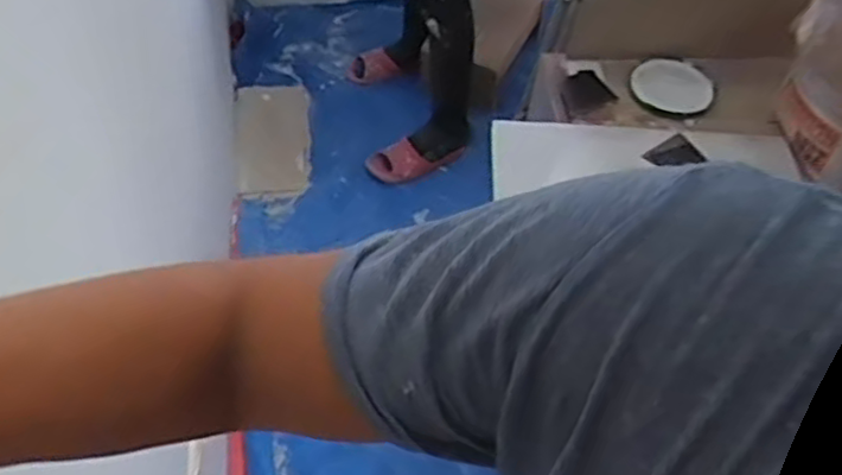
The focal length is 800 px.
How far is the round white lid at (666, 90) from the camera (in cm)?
171.4
